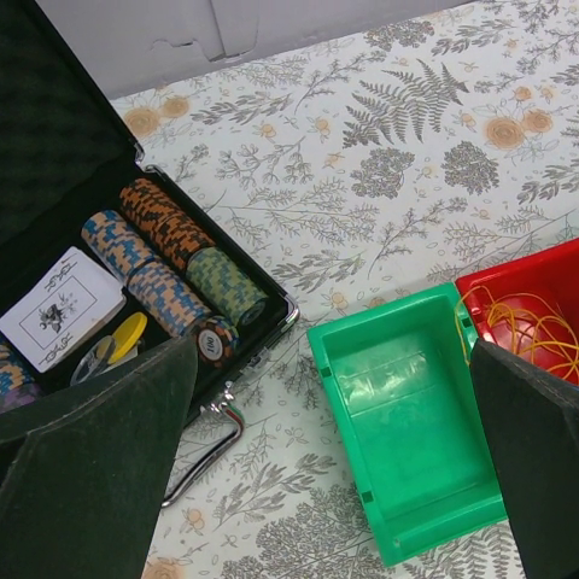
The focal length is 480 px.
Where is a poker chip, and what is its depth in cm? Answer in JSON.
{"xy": [215, 274], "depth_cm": 39.9}
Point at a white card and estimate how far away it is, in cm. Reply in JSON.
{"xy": [77, 296], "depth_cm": 41.1}
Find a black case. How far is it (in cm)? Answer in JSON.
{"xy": [51, 156], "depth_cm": 39.5}
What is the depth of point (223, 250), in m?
0.42
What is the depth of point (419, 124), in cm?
50.1
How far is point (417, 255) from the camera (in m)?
0.46
